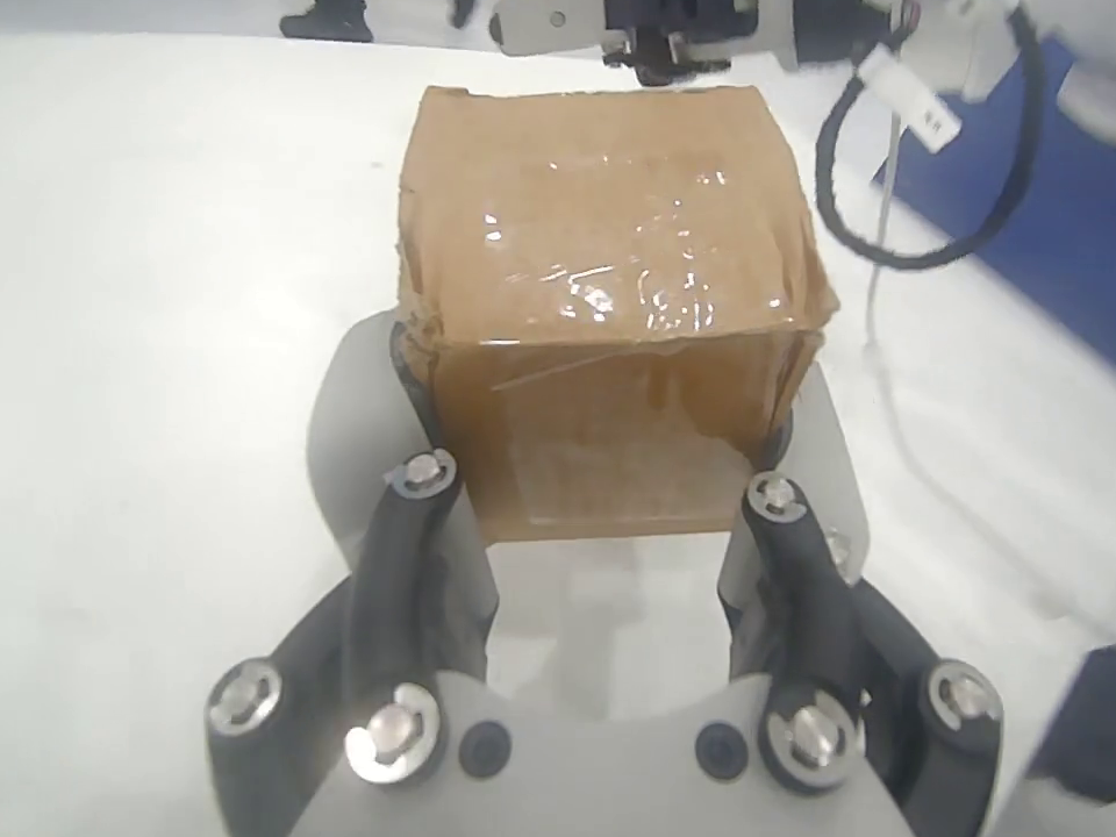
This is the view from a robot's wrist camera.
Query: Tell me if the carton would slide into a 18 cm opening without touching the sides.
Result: Yes.
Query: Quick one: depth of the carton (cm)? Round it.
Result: Around 10 cm.
